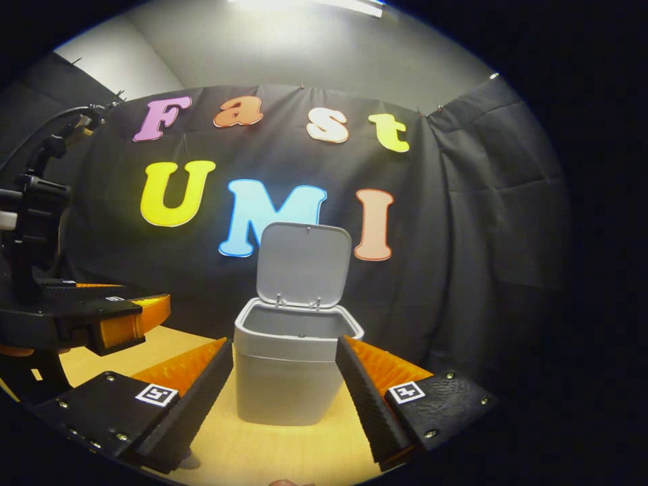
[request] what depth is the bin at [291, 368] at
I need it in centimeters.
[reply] Around 24.8 cm
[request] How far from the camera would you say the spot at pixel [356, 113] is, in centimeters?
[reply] Around 81.9 cm
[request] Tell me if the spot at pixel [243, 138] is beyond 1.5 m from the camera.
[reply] No
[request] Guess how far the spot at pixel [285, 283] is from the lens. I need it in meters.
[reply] Around 0.436 m
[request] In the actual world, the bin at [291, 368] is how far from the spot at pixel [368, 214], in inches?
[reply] Around 25.4 in
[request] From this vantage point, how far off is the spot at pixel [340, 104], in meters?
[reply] Around 0.807 m
